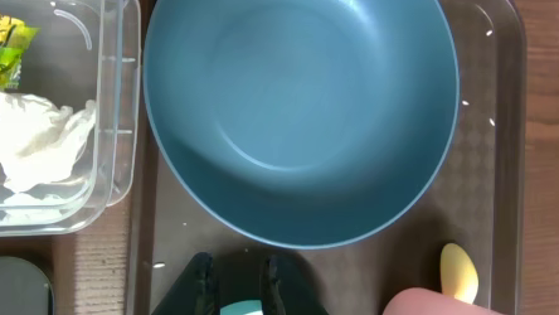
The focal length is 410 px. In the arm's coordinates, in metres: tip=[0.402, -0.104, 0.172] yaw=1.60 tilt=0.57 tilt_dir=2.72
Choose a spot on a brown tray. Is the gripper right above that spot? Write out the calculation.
Brown tray: pixel (466, 212)
Where the gripper would land: (159, 195)
Gap right in the image: about 0.242 m
Gap up in the image: about -0.017 m
Image right, in the arm's axes = (cos(yaw), sin(yaw)) = (cos(1.60), sin(1.60)) = (-0.029, 1.000)
Image up, in the arm's axes = (-sin(yaw), cos(yaw)) = (-1.000, -0.029)
Move = gap right * image right + gap up * image up = 0.242 * (-0.029, 1.000) + (-0.017) * (-1.000, -0.029) = (0.010, 0.242) m
Goal = tip + move = (0.402, -0.104) + (0.010, 0.242) = (0.412, 0.138) m
Distance to move = sqrt(0.010^2 + 0.242^2) = 0.242 m
Lined up (within 0.02 m)? 0.242 >= 0.02, so no
